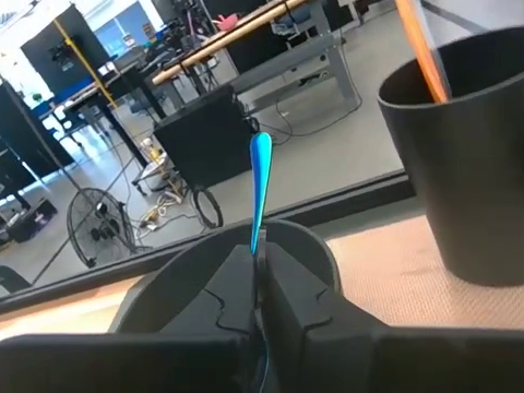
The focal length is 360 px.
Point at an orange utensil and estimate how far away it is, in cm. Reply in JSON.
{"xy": [418, 49], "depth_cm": 20.2}
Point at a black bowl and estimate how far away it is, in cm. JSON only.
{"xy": [313, 246], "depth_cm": 20.9}
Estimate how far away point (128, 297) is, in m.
0.41
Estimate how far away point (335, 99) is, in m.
2.72
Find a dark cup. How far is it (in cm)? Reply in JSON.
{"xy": [487, 164], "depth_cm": 16.5}
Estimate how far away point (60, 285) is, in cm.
49.6
